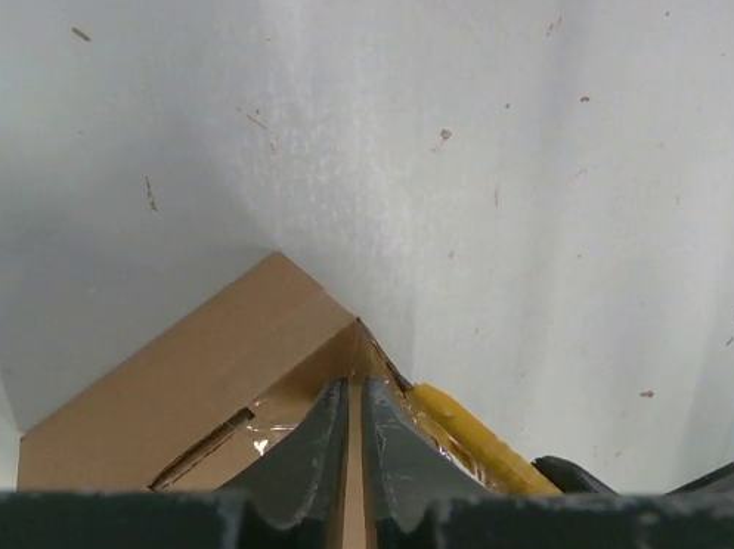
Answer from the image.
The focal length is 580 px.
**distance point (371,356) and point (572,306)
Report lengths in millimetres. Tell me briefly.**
Point (371,356) and point (572,306) are 159 millimetres apart.

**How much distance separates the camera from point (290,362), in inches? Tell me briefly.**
The depth of point (290,362) is 6 inches.

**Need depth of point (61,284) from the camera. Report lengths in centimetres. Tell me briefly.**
From the viewpoint of this photo, point (61,284) is 17 centimetres away.

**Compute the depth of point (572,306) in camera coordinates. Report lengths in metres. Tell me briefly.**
Looking through the camera, point (572,306) is about 0.28 metres away.

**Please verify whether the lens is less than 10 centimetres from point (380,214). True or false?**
False.

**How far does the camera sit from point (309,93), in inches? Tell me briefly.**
Point (309,93) appears at a camera distance of 7 inches.

